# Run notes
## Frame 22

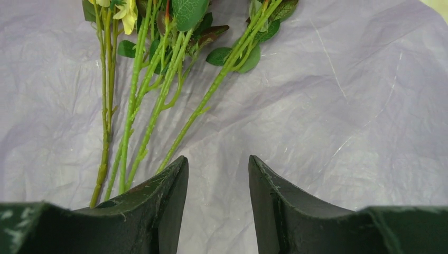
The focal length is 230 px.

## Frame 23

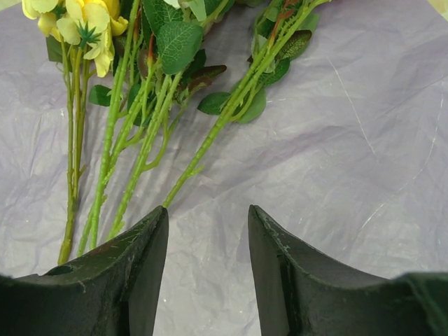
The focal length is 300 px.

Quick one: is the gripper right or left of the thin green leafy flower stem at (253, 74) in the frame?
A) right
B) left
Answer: B) left
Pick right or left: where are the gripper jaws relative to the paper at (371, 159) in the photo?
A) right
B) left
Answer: B) left
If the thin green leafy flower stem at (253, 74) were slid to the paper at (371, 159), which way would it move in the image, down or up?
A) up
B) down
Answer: B) down
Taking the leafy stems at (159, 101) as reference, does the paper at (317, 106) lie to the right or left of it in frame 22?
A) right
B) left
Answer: A) right
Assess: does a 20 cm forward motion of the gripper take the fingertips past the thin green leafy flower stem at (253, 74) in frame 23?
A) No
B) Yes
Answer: B) Yes
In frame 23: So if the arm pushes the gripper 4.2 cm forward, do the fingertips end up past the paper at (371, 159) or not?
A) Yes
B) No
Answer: B) No
